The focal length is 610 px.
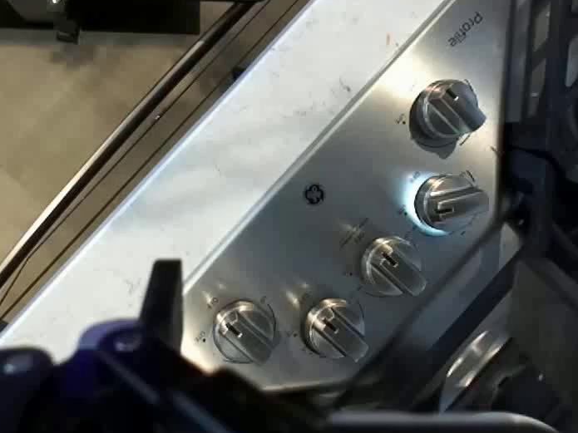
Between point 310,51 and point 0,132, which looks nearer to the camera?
point 310,51

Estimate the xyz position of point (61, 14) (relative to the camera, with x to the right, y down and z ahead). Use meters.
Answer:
(-0.199, -0.177, 0.516)

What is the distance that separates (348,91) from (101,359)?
38.0 centimetres

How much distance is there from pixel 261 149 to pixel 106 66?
0.96m

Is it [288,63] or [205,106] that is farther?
[205,106]

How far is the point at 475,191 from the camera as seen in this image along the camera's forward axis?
0.45m

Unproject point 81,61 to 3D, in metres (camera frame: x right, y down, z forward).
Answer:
(-0.448, -0.335, 1.276)

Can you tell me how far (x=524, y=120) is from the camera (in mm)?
483

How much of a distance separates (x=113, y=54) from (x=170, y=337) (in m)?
1.27

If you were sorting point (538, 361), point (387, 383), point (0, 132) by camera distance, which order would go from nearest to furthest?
point (538, 361)
point (387, 383)
point (0, 132)

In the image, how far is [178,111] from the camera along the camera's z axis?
0.48m

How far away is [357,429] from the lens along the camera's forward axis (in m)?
0.10

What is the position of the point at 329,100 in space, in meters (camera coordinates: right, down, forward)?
(0.029, -0.086, 0.459)

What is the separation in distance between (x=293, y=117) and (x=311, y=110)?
14 mm

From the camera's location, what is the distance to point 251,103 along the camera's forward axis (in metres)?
0.44

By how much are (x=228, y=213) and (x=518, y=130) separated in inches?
9.01

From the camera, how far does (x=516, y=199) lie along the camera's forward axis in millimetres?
507

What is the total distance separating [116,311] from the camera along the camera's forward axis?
42.8cm

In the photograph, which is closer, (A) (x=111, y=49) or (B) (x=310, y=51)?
(B) (x=310, y=51)

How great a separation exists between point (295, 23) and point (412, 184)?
14.9cm

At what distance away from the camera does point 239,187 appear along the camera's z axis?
0.45m

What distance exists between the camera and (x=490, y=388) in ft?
1.72

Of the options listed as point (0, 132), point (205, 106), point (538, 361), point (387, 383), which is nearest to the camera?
point (538, 361)
